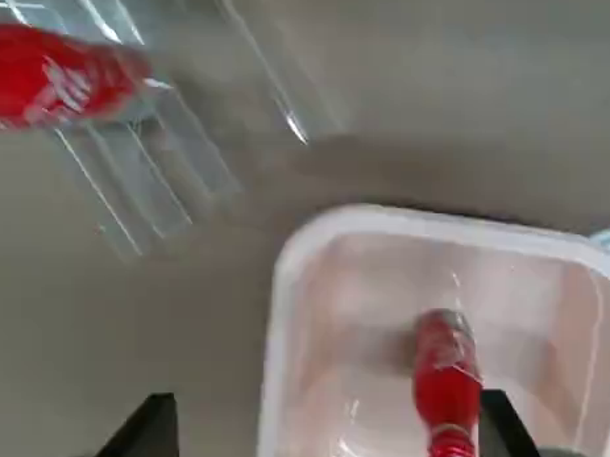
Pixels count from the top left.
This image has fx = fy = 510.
Q1. What two moves in the plane normal to the approach direction would put the TCP in line with the bottle at (5, 75), in m? No need to be exact. Tell me briefly.
A1. Go 0.16 m left and 0.11 m up.

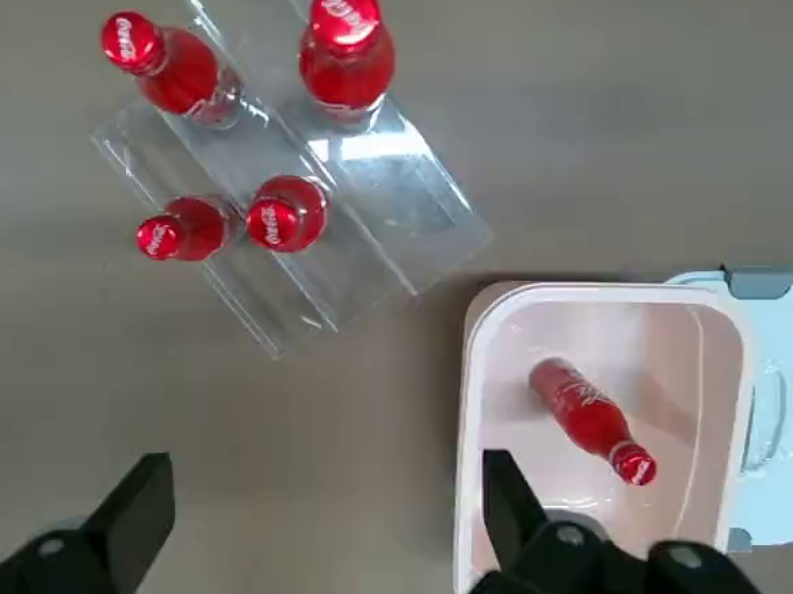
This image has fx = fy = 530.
Q2. What two moves in the plane normal to the approach direction would put the TCP in line with the Coca-Cola bottle at (194, 227), in m? No need to be exact. Tell me briefly.
A2. Go 0.11 m left and 0.06 m up.

